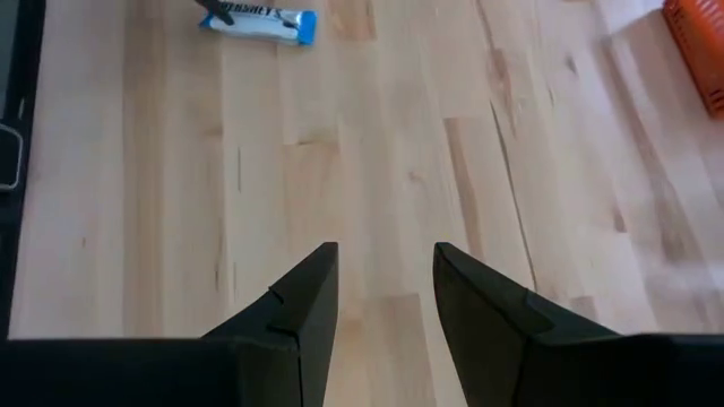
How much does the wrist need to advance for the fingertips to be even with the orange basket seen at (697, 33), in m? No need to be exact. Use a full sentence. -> In the gripper's forward direction, the gap from the tips to the orange basket measures 0.26 m.
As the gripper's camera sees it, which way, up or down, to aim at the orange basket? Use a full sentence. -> In my own camera frame, to point at the orange basket I have to go up.
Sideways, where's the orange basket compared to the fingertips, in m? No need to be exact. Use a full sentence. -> The lateral shift required before the jaws line up with the orange basket is 0.28 m right.
